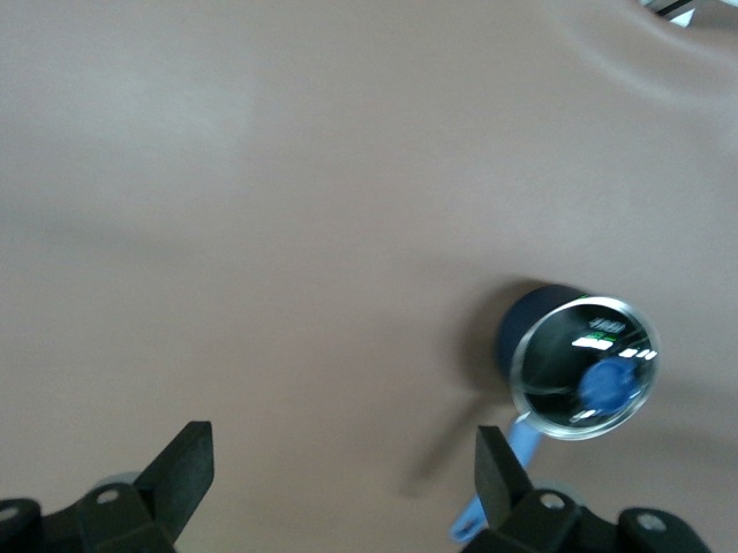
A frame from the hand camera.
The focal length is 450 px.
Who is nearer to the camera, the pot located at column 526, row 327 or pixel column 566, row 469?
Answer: the pot located at column 526, row 327
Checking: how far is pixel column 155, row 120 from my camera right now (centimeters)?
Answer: 50.2cm
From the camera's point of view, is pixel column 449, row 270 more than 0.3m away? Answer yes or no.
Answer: yes
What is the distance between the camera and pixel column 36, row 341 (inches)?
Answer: 21.4in
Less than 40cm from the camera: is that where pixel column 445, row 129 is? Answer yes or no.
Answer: no
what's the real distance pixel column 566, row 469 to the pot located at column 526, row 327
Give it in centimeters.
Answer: 27.4cm
